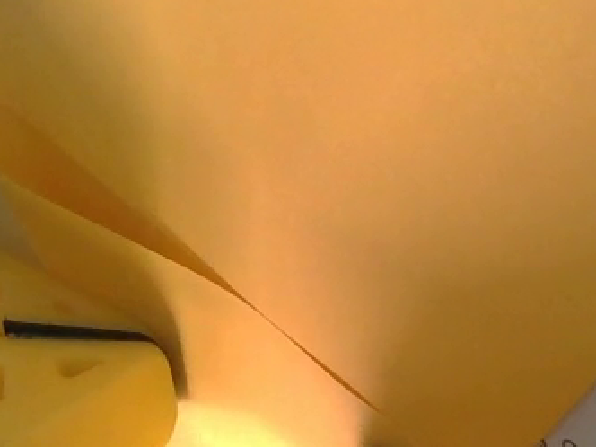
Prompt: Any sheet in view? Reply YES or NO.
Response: YES

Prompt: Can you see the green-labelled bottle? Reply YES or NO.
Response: NO

